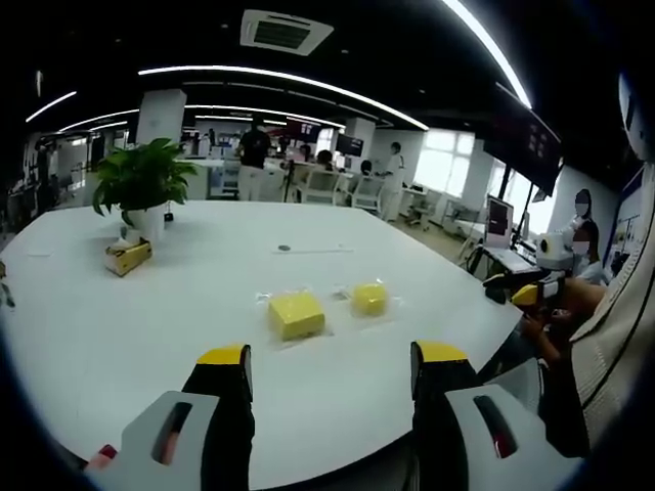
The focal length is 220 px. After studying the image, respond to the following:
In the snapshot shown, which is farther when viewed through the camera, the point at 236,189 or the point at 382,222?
the point at 236,189

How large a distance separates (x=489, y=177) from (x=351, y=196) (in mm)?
3526

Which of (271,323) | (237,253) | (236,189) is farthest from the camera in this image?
(236,189)

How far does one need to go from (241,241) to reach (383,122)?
6.86 m

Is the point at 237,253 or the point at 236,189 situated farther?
the point at 236,189

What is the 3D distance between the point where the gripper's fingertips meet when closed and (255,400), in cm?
22.2

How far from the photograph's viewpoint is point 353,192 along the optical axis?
10.592 ft

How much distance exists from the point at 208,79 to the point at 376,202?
4.87 m

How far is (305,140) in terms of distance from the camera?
3362 mm

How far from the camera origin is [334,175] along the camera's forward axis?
280.6cm

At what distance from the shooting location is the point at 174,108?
140.25 inches

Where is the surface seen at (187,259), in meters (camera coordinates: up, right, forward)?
(-0.038, -0.396, 0.505)

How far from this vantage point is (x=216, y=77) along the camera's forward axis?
3.37 metres

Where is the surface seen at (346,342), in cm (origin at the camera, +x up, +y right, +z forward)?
(-18.1, 2.8, 37.9)

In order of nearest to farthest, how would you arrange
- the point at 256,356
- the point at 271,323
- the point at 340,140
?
the point at 256,356 → the point at 271,323 → the point at 340,140

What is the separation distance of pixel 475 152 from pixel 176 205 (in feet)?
18.87

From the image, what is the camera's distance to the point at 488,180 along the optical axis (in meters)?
3.90

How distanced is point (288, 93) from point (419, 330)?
6035mm

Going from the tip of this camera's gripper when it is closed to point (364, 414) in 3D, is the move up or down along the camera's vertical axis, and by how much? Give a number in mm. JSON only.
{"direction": "down", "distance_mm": 195}

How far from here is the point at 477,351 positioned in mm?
379

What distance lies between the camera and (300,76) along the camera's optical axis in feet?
10.66

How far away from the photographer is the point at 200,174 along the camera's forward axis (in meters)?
2.56

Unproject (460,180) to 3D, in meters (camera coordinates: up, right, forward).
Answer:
(1.620, 3.204, 4.562)

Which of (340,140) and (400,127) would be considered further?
(400,127)

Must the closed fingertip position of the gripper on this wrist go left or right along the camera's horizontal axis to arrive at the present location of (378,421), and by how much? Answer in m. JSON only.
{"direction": "right", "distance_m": 0.070}

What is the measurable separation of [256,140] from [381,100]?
3303mm

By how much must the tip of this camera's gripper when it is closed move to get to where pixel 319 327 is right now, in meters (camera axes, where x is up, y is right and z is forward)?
(-0.105, -0.019, 0.266)
